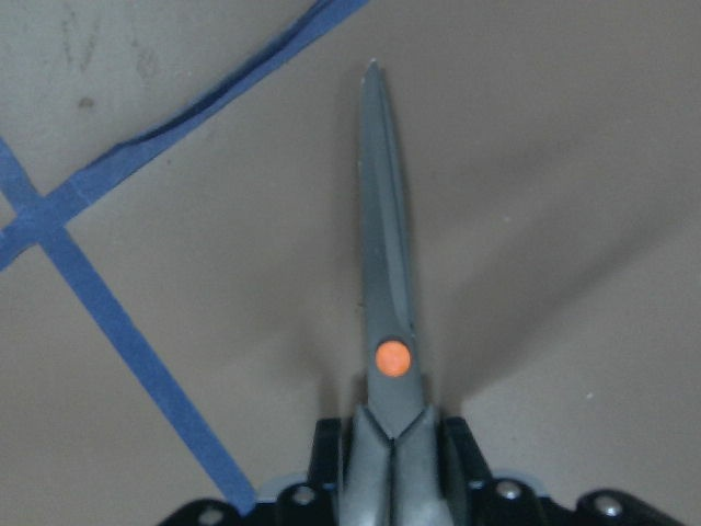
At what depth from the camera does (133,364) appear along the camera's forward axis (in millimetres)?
158

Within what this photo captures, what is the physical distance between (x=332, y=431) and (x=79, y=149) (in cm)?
11.1

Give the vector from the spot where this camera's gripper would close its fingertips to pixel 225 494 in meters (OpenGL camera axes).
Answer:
(-0.053, -0.016, -0.002)

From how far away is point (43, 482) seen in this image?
0.166m

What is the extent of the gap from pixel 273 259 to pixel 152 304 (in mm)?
40

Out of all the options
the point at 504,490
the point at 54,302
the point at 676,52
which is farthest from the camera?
the point at 54,302

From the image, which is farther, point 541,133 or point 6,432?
point 6,432

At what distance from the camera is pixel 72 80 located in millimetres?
146

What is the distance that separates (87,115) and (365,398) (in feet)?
0.383

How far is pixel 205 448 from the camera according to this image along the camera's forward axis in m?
0.161

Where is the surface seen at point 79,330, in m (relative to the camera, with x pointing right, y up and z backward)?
(-0.084, -0.020, -0.157)

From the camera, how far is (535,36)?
137 mm

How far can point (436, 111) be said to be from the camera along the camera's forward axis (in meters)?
0.141

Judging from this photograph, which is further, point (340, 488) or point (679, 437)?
point (679, 437)

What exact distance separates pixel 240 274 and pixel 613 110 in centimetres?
11.5

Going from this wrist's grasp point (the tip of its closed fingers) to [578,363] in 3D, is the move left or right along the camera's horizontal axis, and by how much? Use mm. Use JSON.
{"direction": "right", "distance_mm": 54}

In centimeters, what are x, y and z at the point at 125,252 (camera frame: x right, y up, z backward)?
(-6.8, 0.4, -15.3)

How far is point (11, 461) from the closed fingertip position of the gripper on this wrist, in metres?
0.124

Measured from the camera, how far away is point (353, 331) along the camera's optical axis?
0.499 feet

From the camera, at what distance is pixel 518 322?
0.149 m

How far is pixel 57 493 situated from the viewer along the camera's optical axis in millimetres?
166

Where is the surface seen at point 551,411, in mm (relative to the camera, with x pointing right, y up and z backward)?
(60, -44, -152)

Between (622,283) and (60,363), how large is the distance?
17.1cm

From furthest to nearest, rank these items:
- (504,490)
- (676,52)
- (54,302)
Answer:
1. (54,302)
2. (676,52)
3. (504,490)

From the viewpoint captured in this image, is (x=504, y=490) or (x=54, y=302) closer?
(x=504, y=490)

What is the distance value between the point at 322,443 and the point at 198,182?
0.270 ft
